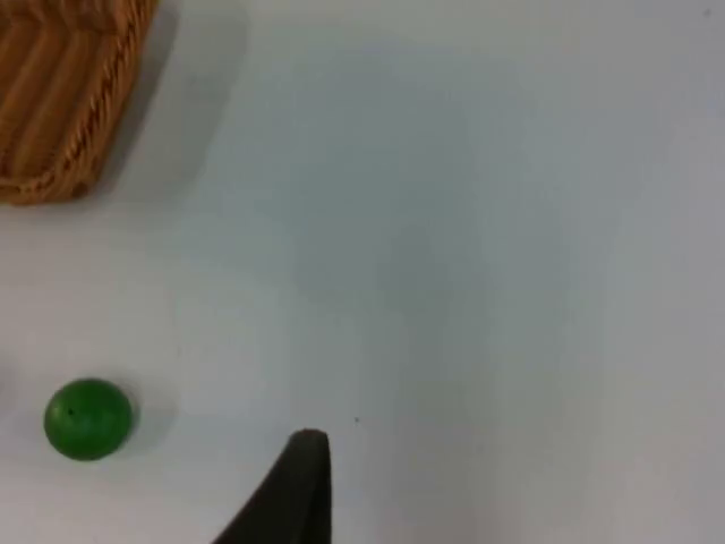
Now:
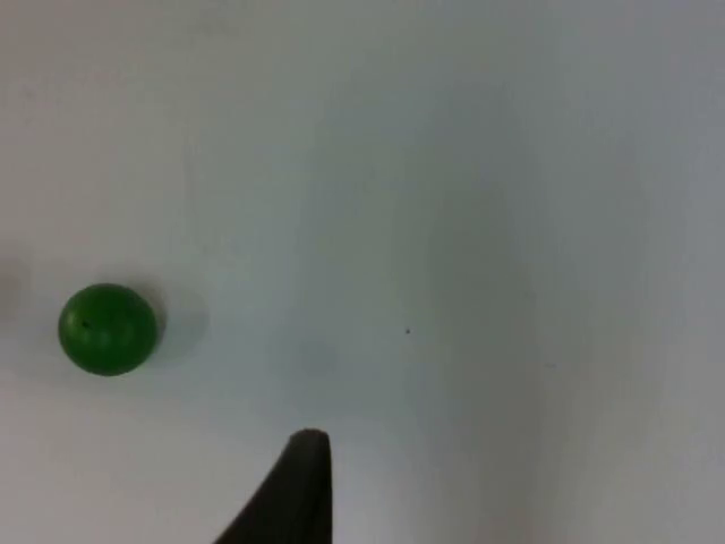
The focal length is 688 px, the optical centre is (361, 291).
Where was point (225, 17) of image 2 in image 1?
[205, 159]
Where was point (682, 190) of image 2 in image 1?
[585, 301]
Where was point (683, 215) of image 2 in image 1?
[587, 321]
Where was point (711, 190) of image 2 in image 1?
[609, 301]
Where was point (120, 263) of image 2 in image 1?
[102, 362]
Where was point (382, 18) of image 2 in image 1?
[335, 162]
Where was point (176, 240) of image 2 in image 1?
[153, 342]
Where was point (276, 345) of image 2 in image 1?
[240, 433]
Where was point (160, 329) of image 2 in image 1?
[134, 420]
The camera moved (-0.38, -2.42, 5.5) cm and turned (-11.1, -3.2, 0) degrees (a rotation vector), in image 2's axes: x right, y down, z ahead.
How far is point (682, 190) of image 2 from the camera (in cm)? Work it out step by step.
Same point in image 1: (585, 301)
Lens distortion: small
Corrected for the turn = (585, 301) rotated by (11.1, 3.2, 0) degrees = (633, 165)
Parallax in x = 633 − 682 = -49 px
Pixels from centre = 633 − 361 = 272 px
Depth = (focal length × move right − pixels from centre × move ahead) / parallax = (688 × (-0.38) − 272 × 5.5) / (-49) = (-261.44 − 1496) / (-49) = -1757.44 / (-49) = 35.9 cm
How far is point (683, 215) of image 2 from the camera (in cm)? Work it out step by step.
Same point in image 1: (587, 321)
Lens distortion: small
Corrected for the turn = (587, 321) rotated by (11.1, 3.2, 0) degrees = (633, 186)
Parallax in x = 633 − 683 = -50 px
Pixels from centre = 633 − 361 = 272 px
Depth = (focal length × move right − pixels from centre × move ahead) / parallax = (688 × (-0.38) − 272 × 5.5) / (-50) = (-261.44 − 1496) / (-50) = -1757.44 / (-50) = 35.1 cm
